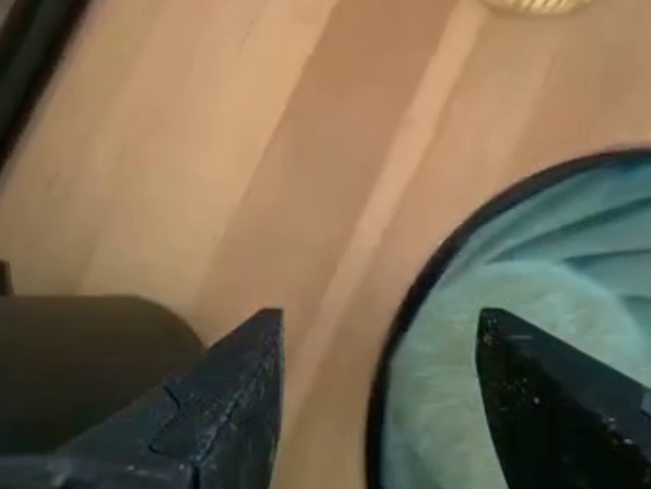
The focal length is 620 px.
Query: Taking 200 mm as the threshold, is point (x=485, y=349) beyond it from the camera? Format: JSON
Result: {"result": false}
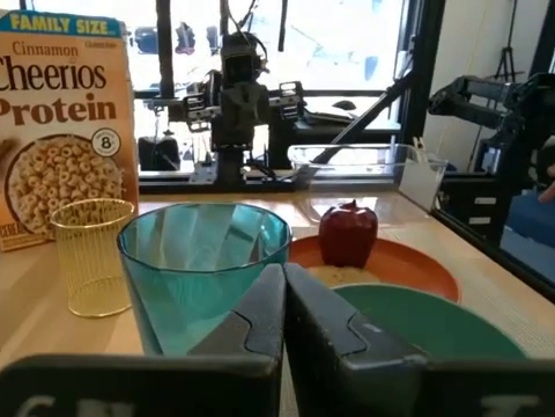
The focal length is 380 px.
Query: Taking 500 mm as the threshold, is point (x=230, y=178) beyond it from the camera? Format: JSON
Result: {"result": true}
